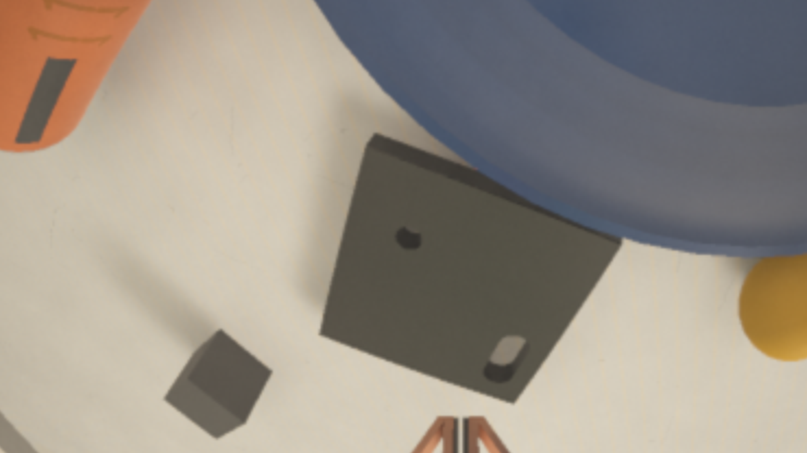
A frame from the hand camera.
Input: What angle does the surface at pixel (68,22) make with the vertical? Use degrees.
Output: ~37 deg
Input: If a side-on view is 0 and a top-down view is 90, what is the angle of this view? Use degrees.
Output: ~54 deg
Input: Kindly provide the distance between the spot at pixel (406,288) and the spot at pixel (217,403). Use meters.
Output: ~0.115 m
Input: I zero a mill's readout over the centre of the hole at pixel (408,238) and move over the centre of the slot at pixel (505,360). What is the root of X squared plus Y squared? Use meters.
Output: ~0.066 m
